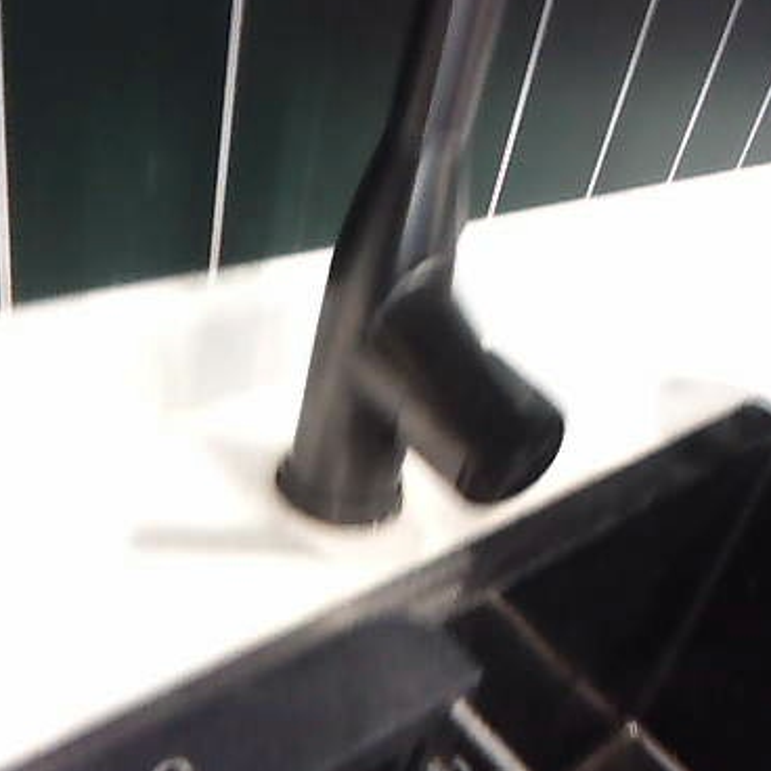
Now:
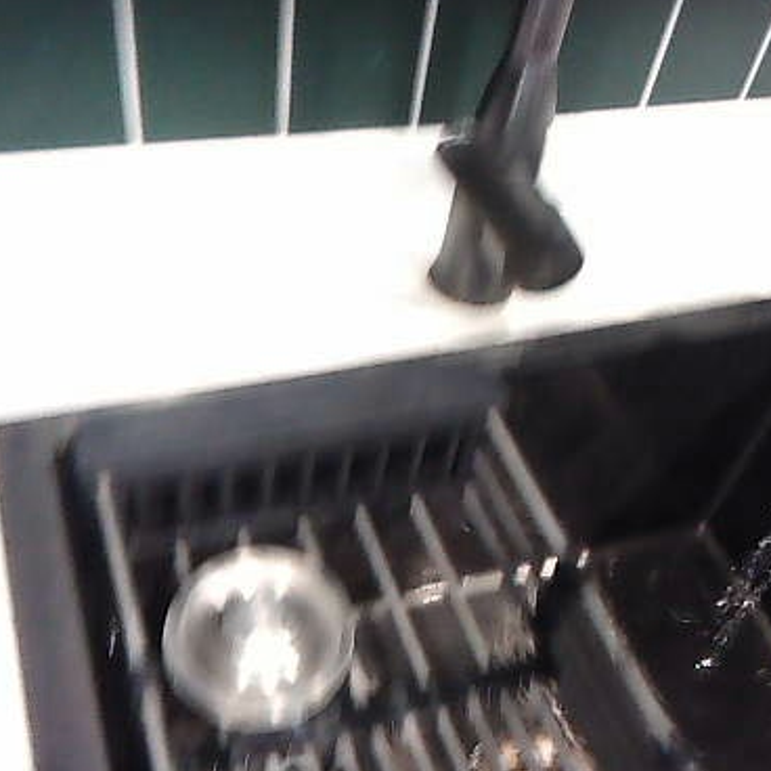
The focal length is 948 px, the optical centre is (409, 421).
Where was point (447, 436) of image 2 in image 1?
[391, 769]
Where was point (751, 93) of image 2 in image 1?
[595, 189]
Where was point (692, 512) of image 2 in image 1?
[619, 714]
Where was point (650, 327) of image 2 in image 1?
[598, 505]
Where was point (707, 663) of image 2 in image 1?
out of view
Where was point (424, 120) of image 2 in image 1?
[226, 259]
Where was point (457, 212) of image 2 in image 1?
[325, 388]
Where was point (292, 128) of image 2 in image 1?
[19, 296]
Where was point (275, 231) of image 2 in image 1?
[7, 468]
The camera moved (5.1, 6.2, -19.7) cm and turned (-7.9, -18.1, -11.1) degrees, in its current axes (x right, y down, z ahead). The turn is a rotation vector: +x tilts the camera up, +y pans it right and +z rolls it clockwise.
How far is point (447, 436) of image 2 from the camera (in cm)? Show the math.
Same point in image 1: (391, 769)
Lens distortion: small
With the camera's turn undone = (391, 769) rotated by (7.9, 18.1, 11.1) degrees = (637, 655)
Shift in y = 655 - 436 = 219 px
Pixels from centre = 655 - 421 = 234 px
Depth = (focal length · move down - pixels from centre · move ahead) / shift = (948 · 6.2 - 234 · (-19.7)) / 219 = (5877.6 - (-4609.8)) / 219 = 10487.4 / 219 = 47.9 cm
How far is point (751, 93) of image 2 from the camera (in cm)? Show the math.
Same point in image 1: (595, 189)
Lens distortion: small
With the camera's turn undone = (595, 189) rotated by (7.9, 18.1, 11.1) degrees = (1021, 83)
Shift in x = 1021 - 751 = 270 px
Pixels from centre = 1021 - 409 = 612 px
Depth = (focal length · move right - pixels from centre · move ahead) / shift = (948 · 5.1 - 612 · (-19.7)) / 270 = (4834.8 - (-12056.4)) / 270 = 16891.2 / 270 = 62.6 cm
